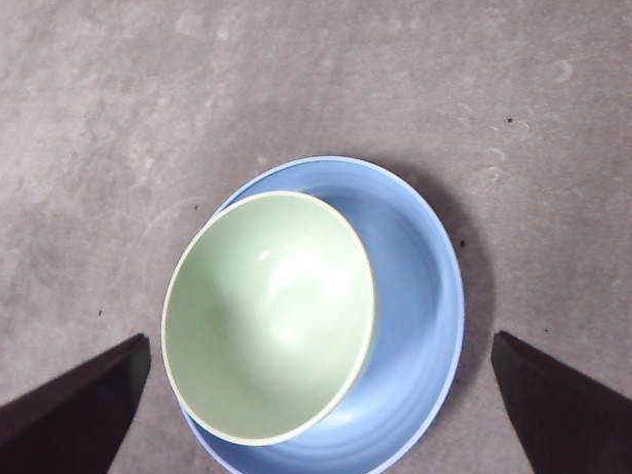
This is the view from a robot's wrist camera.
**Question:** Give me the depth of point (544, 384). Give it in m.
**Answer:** Around 0.096 meters.

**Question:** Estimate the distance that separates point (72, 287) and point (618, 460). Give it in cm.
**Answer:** roughly 44.1 centimeters

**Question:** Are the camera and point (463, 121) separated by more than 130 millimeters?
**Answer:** Yes

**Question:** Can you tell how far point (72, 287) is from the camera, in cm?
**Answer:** It's roughly 42.5 centimeters from the lens.

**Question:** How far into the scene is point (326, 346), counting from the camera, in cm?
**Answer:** I'd estimate 27.5 centimeters.

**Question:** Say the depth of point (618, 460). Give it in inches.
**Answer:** Estimated at 3.0 inches.

